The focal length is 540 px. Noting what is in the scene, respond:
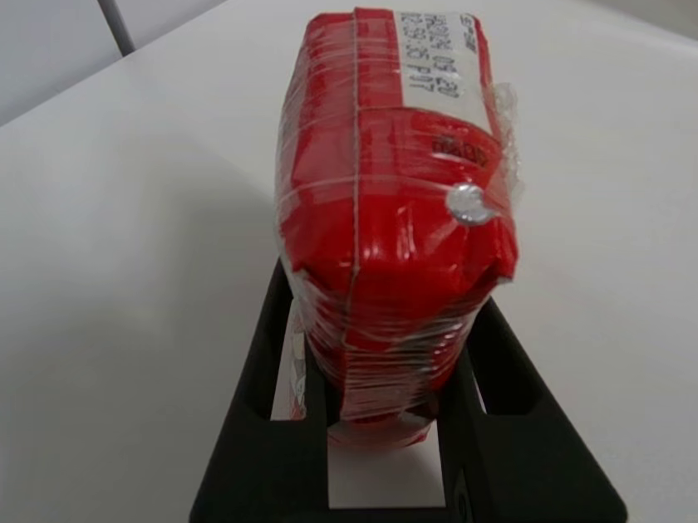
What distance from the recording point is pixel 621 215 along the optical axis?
17.7cm

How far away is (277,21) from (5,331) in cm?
16.9

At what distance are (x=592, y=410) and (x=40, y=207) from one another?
188 millimetres

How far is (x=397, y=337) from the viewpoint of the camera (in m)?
0.070

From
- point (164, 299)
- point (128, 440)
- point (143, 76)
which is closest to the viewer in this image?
point (128, 440)

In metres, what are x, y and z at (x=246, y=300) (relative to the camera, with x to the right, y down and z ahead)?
(-0.031, 0.012, 0.163)

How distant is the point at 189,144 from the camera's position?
0.657 ft

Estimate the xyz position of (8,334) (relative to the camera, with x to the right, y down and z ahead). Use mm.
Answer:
(-104, 22, 158)

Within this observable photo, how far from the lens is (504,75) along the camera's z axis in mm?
217

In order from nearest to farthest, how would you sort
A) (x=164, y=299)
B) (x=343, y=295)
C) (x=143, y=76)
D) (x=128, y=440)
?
(x=343, y=295) < (x=128, y=440) < (x=164, y=299) < (x=143, y=76)

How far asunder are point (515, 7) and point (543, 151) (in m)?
0.088

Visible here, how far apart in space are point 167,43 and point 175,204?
93 millimetres

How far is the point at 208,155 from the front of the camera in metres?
0.197

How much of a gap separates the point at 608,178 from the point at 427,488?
0.122m

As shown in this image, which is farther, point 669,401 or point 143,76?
point 143,76

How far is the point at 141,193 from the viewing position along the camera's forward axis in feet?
0.616

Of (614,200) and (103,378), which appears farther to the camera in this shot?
(614,200)

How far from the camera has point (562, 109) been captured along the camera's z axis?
205 mm

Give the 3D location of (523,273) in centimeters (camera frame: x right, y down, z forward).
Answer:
(5.3, 0.4, 16.6)

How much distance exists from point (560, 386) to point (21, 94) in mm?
223

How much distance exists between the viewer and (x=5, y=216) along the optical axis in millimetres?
183

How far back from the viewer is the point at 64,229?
0.589 feet

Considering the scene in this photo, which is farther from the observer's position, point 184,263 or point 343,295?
point 184,263
